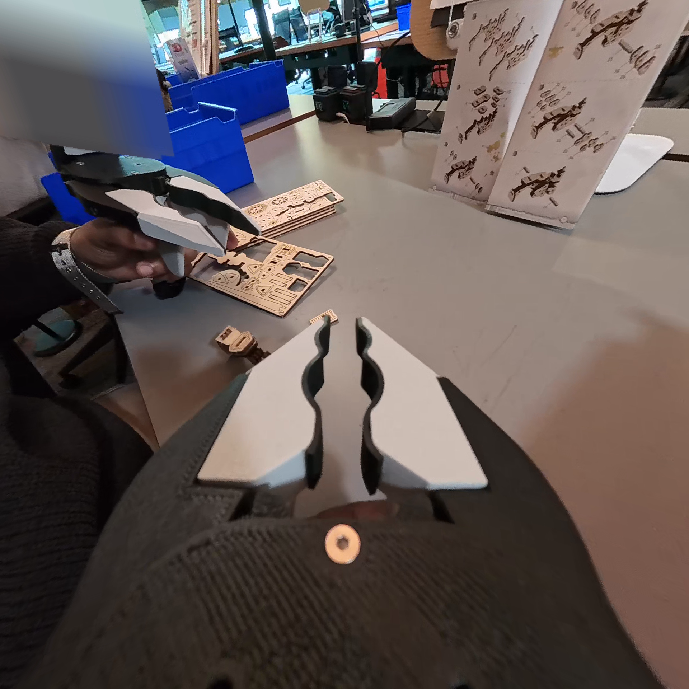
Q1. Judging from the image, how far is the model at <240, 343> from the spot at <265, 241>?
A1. Roughly 210 mm.

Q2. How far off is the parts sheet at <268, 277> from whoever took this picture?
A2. Roughly 305 mm.

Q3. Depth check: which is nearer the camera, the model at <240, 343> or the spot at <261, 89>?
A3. The model at <240, 343>.

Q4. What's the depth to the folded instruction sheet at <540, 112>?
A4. Roughly 265 mm.

